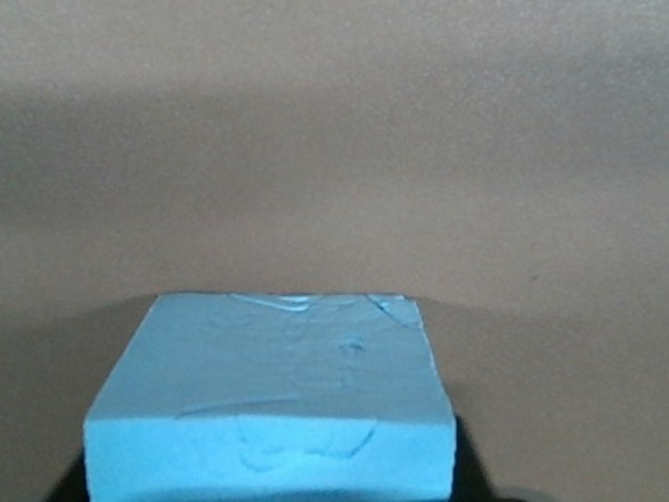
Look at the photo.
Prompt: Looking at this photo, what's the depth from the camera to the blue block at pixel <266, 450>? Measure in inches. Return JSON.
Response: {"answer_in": 4.4}

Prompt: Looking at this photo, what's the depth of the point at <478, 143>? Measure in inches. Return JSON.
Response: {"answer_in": 6.1}

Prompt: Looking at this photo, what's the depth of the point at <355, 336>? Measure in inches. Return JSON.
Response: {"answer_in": 5.7}

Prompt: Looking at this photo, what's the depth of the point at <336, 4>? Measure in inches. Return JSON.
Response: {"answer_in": 5.7}

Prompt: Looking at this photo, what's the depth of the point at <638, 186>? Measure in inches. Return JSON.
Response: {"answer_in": 6.3}

